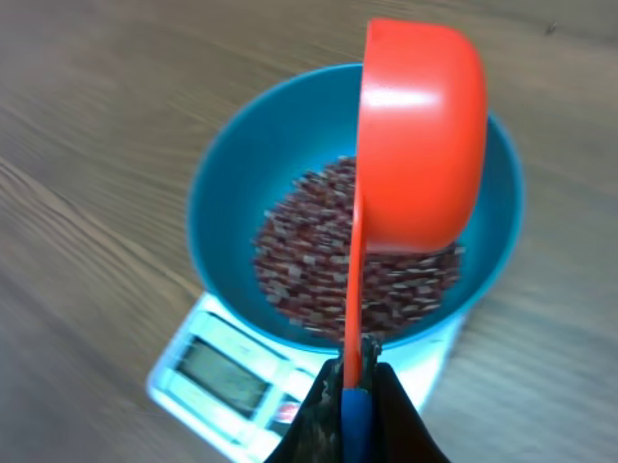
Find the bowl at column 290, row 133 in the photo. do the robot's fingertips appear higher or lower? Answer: lower
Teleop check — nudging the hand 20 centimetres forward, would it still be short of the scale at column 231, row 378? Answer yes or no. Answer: no
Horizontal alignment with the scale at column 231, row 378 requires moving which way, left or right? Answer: left
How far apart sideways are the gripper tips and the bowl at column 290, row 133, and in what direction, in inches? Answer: left 2.0 inches
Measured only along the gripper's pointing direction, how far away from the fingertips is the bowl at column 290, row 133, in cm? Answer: 19.3 centimetres
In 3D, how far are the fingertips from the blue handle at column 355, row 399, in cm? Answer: 2.4 centimetres
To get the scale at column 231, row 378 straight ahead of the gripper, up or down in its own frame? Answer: down
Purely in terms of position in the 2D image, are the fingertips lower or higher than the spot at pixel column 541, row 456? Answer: higher
